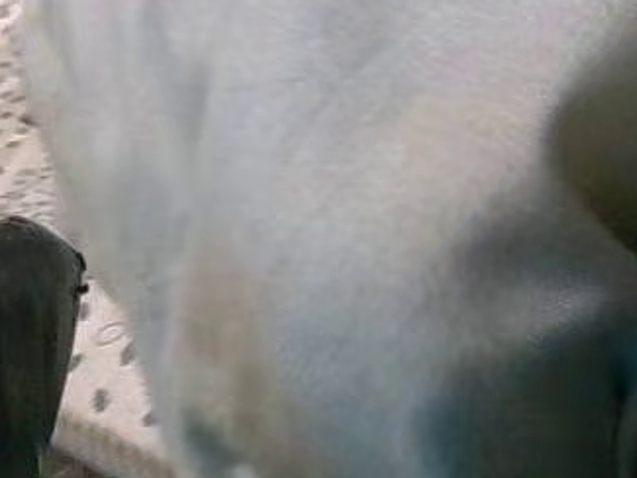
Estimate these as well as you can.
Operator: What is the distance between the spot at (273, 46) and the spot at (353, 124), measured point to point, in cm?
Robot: ~1.8 cm
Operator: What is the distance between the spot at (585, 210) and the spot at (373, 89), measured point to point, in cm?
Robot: ~2.4 cm
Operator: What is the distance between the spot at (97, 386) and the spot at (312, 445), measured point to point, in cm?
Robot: ~18.5 cm
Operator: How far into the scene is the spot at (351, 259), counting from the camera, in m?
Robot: About 0.073 m.
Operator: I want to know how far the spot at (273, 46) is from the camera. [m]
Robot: Depth: 0.091 m.
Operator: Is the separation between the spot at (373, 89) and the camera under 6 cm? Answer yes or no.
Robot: no
